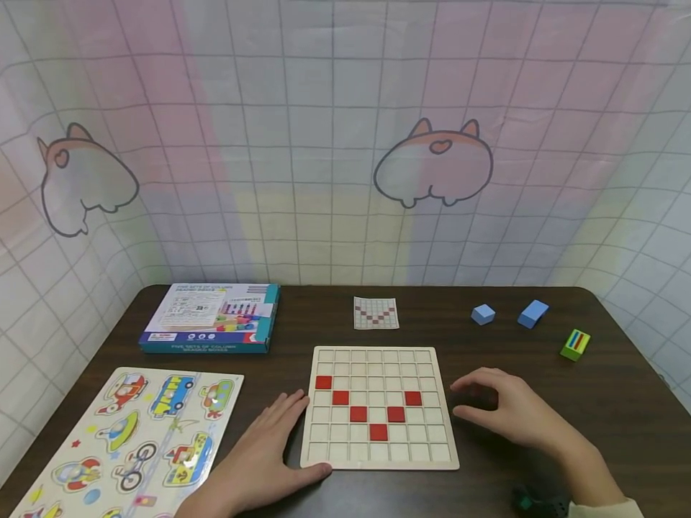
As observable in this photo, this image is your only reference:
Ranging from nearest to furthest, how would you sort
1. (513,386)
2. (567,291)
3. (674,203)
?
1. (513,386)
2. (674,203)
3. (567,291)

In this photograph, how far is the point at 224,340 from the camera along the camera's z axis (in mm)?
657

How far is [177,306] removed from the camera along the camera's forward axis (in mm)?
719

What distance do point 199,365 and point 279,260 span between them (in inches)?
10.76

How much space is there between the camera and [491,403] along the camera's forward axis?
0.561 metres

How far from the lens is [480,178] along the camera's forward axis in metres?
0.638

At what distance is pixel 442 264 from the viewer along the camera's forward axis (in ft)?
2.547

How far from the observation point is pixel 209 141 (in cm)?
59.9

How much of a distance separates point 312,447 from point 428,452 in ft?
0.551

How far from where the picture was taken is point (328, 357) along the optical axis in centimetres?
65.0

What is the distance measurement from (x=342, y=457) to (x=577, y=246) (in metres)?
0.635

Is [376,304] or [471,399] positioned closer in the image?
[471,399]

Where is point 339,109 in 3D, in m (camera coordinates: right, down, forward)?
(-0.008, -0.255, 0.551)

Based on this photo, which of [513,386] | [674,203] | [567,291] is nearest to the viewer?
[513,386]

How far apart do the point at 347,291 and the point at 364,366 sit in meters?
0.211

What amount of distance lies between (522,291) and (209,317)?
68.5 cm

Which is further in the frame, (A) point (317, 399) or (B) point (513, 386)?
(A) point (317, 399)

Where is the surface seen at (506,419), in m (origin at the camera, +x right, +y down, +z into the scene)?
(0.212, 0.235, 0.465)

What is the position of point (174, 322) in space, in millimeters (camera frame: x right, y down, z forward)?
(-322, 133, 685)

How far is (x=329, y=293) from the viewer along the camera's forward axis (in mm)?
792

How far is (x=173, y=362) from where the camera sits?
64.9 cm

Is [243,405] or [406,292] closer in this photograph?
[243,405]

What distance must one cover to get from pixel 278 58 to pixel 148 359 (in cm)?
59.2
